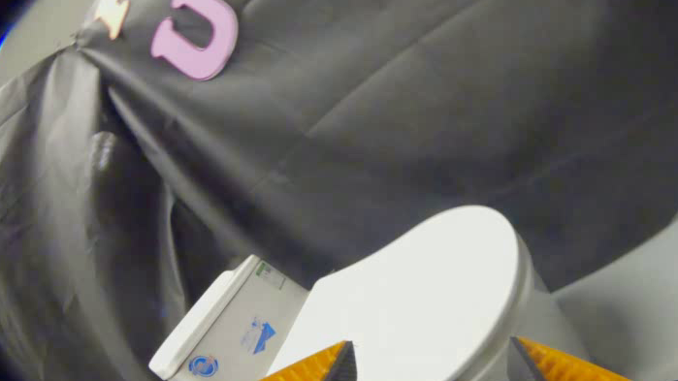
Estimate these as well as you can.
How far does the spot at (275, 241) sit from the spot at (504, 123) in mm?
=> 569 mm
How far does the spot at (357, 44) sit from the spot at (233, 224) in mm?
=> 512 mm
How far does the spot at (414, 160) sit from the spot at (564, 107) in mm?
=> 262 mm
